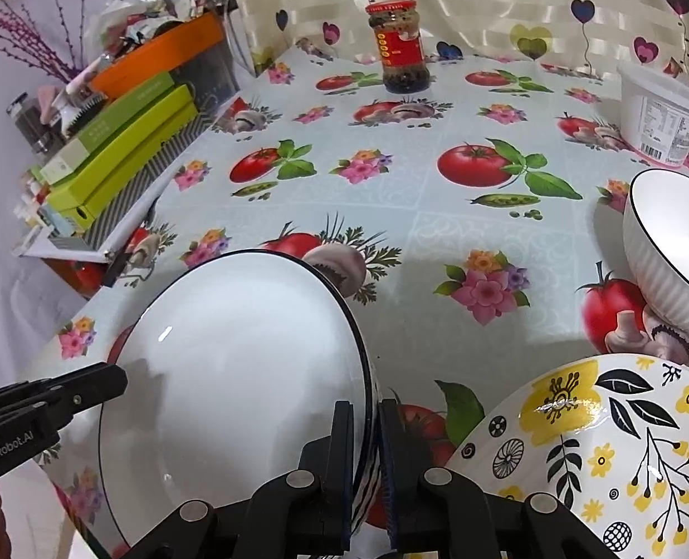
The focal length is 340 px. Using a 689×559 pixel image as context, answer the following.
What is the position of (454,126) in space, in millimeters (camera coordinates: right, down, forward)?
(115, -169, 332)

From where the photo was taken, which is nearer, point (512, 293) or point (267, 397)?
point (267, 397)

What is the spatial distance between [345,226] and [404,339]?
113 mm

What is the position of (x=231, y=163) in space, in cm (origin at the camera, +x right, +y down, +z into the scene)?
(-14.5, -15.2, 40.9)

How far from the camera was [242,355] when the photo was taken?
0.168 m

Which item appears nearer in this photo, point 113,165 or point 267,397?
point 267,397

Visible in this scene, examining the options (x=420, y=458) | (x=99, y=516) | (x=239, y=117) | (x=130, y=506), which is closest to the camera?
(x=420, y=458)

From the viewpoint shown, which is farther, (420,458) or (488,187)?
(488,187)

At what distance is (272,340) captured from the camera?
16.3 centimetres

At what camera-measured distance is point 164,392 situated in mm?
176

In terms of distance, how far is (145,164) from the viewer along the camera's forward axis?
1.508 ft

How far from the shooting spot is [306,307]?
0.155 meters

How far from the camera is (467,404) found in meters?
0.163

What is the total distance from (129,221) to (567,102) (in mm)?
628

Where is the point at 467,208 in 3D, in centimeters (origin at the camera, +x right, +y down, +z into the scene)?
(9.4, -5.7, 25.0)

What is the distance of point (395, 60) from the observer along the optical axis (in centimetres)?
38.4

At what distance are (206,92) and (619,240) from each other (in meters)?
0.737

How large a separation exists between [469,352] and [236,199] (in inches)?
11.00

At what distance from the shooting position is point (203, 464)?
0.154 m

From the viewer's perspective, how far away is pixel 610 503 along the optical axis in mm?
99

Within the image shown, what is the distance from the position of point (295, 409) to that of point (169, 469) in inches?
3.78

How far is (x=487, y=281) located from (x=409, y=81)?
338mm

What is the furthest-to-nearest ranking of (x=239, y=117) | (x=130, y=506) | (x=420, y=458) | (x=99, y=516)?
(x=239, y=117), (x=99, y=516), (x=130, y=506), (x=420, y=458)
